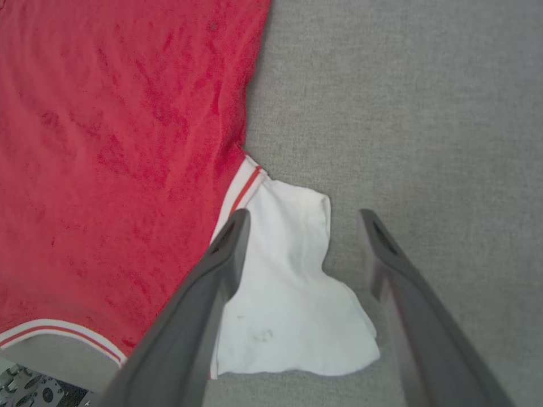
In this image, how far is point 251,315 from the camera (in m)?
0.190

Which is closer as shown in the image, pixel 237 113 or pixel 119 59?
pixel 237 113

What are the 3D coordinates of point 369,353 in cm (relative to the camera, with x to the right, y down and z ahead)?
(6.1, 9.5, 16.8)

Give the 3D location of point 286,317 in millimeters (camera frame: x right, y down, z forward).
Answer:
(10, 76, 184)

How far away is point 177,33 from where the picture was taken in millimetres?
231

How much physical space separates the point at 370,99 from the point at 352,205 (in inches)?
2.90

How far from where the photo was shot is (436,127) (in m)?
0.169

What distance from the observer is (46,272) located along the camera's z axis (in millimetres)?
249

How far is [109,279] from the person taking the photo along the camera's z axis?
0.229 meters

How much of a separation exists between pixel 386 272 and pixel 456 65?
0.171 metres

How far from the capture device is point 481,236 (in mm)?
157

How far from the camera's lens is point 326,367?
17.7cm

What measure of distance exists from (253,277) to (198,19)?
0.210 meters

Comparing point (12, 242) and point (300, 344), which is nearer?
point (300, 344)

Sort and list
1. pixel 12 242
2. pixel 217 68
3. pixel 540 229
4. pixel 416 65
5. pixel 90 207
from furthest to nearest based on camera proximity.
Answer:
1. pixel 12 242
2. pixel 90 207
3. pixel 217 68
4. pixel 416 65
5. pixel 540 229

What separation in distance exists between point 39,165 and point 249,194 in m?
0.203

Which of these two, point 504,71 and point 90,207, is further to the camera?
point 90,207

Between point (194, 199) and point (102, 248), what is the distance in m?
0.092

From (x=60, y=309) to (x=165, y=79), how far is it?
8.30 inches

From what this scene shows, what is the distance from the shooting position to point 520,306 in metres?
0.147

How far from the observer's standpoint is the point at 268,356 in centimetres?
18.9

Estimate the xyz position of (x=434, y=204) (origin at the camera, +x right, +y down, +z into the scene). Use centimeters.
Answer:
(10.3, 0.1, 16.5)

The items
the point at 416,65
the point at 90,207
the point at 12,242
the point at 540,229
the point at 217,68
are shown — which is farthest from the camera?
the point at 12,242
